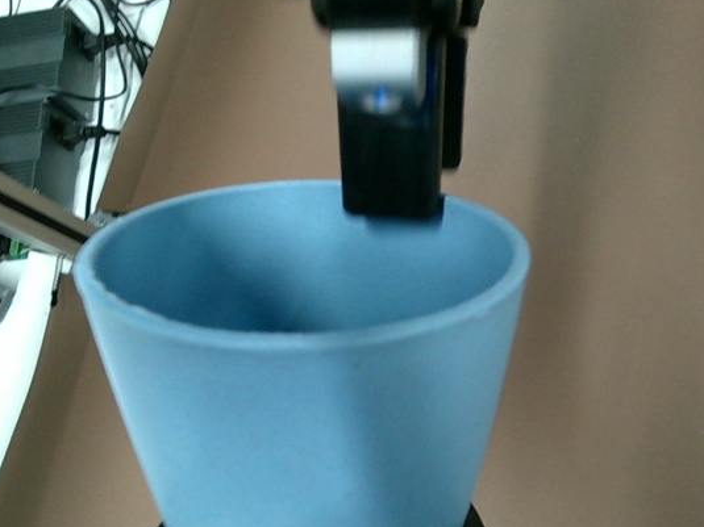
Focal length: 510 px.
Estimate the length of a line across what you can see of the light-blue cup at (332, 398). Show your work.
Real size ≈ 6.5 cm
Edge pixels: (117, 398), (498, 398)
Apparent size = 498 − 117 = 381 px
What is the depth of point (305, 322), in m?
0.136
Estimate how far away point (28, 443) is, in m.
0.532
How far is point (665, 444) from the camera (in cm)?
43.0
